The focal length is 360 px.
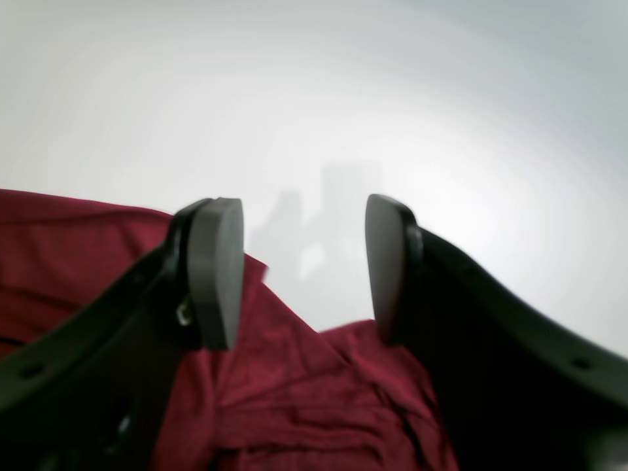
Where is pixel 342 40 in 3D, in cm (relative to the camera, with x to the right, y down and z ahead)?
(2.1, -14.5, 26.9)

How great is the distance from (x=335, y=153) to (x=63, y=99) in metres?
0.19

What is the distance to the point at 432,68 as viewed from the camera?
0.902 feet

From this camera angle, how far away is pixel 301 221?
0.24 m

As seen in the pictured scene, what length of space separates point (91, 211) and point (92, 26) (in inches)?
5.45

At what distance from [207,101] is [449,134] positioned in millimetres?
176

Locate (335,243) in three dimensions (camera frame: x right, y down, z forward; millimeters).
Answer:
(14, 5, 242)

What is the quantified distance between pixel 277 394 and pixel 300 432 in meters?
0.03

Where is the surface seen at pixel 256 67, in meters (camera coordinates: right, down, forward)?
(-0.041, -0.120, 0.256)

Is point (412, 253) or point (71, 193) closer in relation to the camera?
point (412, 253)

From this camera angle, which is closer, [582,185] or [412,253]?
[412,253]

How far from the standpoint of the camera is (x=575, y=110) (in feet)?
0.95

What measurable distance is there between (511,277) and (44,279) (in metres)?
0.31

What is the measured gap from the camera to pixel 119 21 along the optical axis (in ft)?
0.83

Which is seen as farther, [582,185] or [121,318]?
[582,185]

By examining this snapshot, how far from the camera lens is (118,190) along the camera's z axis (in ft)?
0.74

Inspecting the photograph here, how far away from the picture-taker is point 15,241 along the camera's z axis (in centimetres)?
21.4

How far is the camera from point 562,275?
26.1cm

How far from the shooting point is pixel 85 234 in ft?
0.73

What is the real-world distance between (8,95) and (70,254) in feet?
0.39

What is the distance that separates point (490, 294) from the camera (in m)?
0.07
